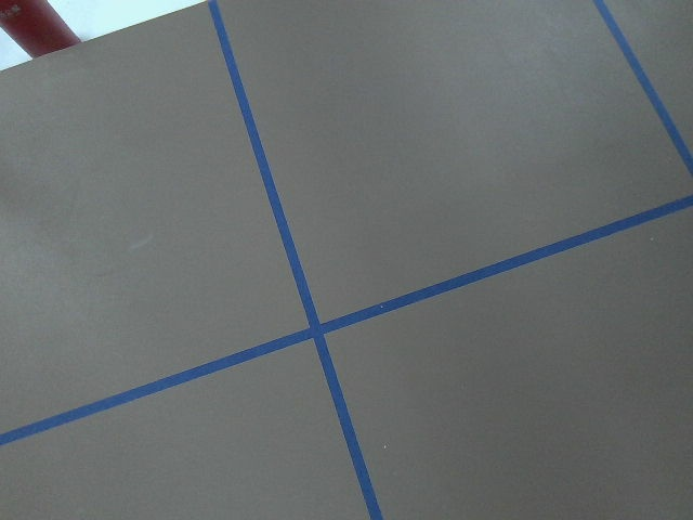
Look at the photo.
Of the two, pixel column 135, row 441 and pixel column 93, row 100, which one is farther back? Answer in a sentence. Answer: Given pixel column 135, row 441 and pixel column 93, row 100, the farther one from the lens is pixel column 93, row 100.
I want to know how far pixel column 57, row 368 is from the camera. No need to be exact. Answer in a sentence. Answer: The distance between the lens and pixel column 57, row 368 is 48 cm.
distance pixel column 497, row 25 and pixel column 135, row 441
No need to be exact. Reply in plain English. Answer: Straight-line distance, pixel column 497, row 25 to pixel column 135, row 441: 56 cm.
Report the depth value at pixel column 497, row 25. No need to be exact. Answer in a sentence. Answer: The range from the camera to pixel column 497, row 25 is 54 cm.
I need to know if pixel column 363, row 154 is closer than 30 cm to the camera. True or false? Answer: false
